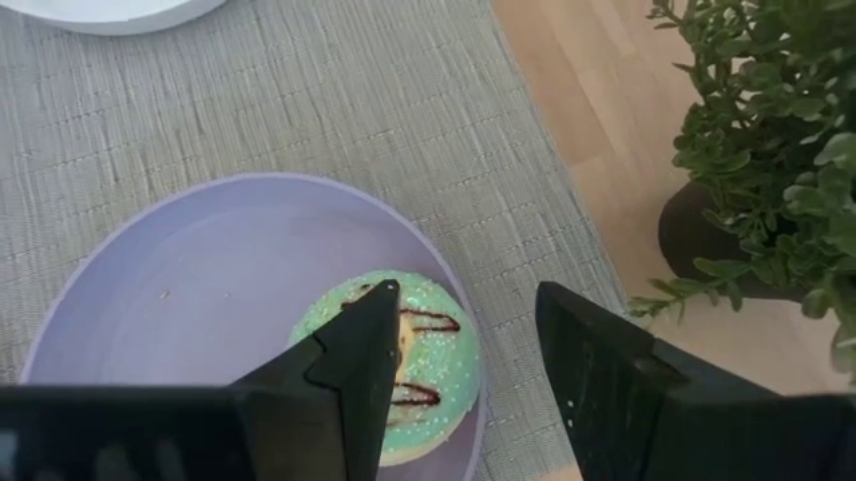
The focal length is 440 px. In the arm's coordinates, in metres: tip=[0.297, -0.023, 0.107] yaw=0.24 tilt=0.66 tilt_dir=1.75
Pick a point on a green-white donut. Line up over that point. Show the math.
Green-white donut: at (436, 388)
Spot straight below the gripper: (445, 340)
Error right in the image ≈ -0.005 m
Error up in the image ≈ -0.018 m
Image right, in the arm's axes = (cos(yaw), sin(yaw)) = (cos(0.24), sin(0.24)) = (0.971, 0.238)
Image up, in the arm's axes = (-sin(yaw), cos(yaw)) = (-0.238, 0.971)
Move = error right × image right + error up × image up = -0.005 × (0.971, 0.238) + (-0.018) × (-0.238, 0.971) = (-0.001, -0.019) m
Target = tip + move = (0.297, -0.023) + (-0.001, -0.019) = (0.296, -0.042) m
Distance to move = √((-0.001)² + (-0.019)²) = 0.019 m
Lined up before the move (within 0.02 m)? 0.019 < 0.02, so yes
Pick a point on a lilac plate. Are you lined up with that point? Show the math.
Lilac plate: at (199, 294)
Spot straight below the gripper: (445, 340)
Error right in the image ≈ -0.121 m
Error up in the image ≈ 0.024 m
Image right, in the arm's axes = (cos(yaw), sin(yaw)) = (cos(0.24), sin(0.24)) = (0.971, 0.238)
Image up, in the arm's axes = (-sin(yaw), cos(yaw)) = (-0.238, 0.971)
Move = error right × image right + error up × image up = -0.121 × (0.971, 0.238) + 0.024 × (-0.238, 0.971) = (-0.123, -0.005) m
Target = tip + move = (0.297, -0.023) + (-0.123, -0.005) = (0.174, -0.028) m
Distance to move = √((-0.123)² + (-0.005)²) = 0.123 m
Lined up (within 0.02 m)? 0.123 ≥ 0.02, so no
